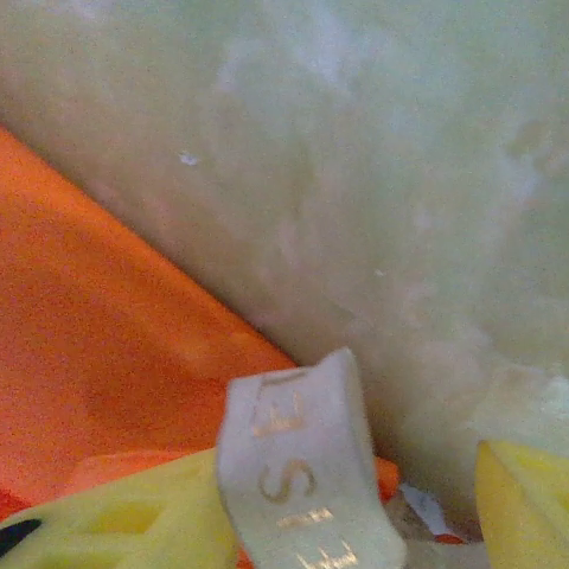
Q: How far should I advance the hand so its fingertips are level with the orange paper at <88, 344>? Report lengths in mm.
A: Approximately 21 mm.
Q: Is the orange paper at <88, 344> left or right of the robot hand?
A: Should be left.
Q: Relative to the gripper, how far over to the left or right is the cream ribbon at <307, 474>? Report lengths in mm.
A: 9 mm to the left.
